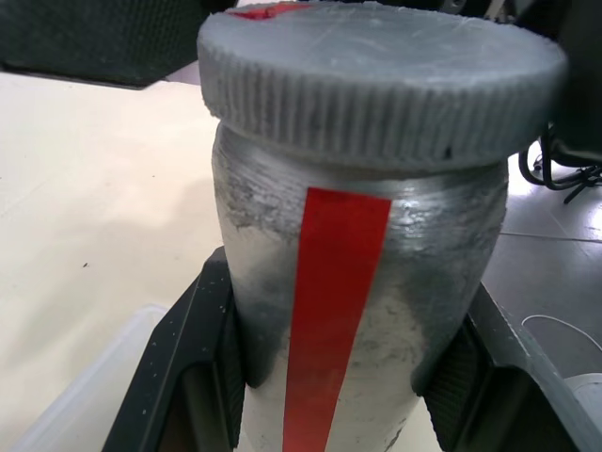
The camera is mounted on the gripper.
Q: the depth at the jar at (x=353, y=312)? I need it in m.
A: 0.056 meters
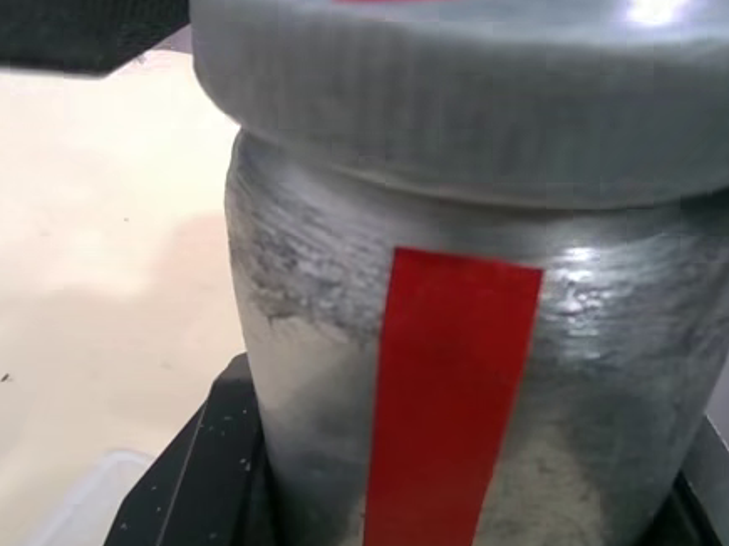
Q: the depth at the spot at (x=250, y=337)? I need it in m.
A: 0.062 meters
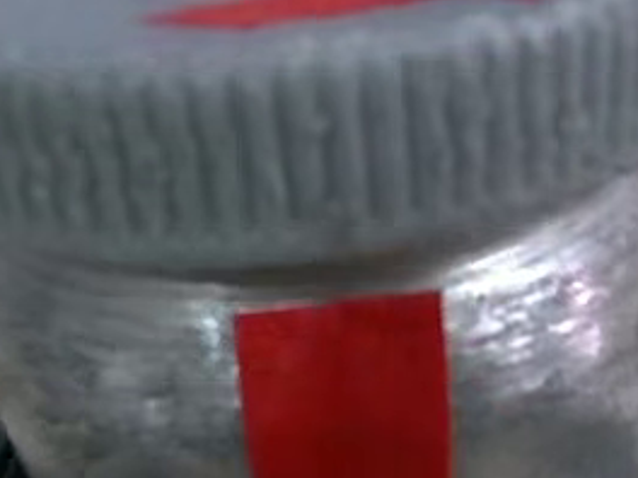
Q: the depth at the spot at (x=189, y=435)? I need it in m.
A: 0.055 meters
